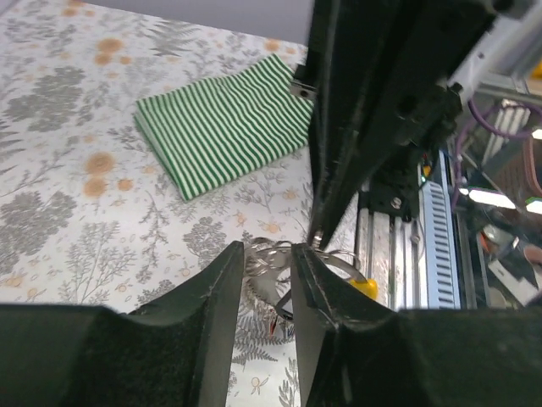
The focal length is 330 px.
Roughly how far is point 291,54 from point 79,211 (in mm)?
468

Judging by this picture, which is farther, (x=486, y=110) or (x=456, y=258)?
(x=486, y=110)

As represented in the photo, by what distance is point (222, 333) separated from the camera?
0.092 meters

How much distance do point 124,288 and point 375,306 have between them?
1.185 feet

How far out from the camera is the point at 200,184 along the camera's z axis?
0.442 meters

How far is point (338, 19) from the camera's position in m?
0.122

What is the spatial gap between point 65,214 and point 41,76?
11.36 inches

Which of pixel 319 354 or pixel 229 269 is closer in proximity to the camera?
pixel 319 354

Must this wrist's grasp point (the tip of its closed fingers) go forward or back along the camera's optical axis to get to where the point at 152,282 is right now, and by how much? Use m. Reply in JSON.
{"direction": "forward", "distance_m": 0.231}

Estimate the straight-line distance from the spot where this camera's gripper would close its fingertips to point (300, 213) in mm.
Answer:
301

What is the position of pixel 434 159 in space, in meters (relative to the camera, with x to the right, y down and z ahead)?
(0.259, -0.077, 0.524)

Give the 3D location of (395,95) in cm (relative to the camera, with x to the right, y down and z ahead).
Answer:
(4.9, -4.6, 13.3)

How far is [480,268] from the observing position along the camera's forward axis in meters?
0.427

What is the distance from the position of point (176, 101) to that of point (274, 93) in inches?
6.32

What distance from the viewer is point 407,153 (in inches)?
17.99

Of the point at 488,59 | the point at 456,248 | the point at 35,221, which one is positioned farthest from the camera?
the point at 456,248

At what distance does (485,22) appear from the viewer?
129mm

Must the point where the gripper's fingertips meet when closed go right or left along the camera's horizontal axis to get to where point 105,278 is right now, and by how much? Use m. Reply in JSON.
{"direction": "left", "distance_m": 0.190}

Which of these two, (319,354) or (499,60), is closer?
(319,354)

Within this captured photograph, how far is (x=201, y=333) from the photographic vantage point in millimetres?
67

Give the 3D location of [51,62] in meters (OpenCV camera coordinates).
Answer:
(-0.384, -0.252, 0.564)

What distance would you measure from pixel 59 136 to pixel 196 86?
21.7 centimetres

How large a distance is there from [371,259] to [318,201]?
0.945 ft

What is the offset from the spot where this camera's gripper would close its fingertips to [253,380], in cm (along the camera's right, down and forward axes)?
(-1.6, 15.9, 18.8)

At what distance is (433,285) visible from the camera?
0.409 meters

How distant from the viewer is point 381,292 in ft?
1.308

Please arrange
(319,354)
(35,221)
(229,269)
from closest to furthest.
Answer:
(319,354)
(229,269)
(35,221)
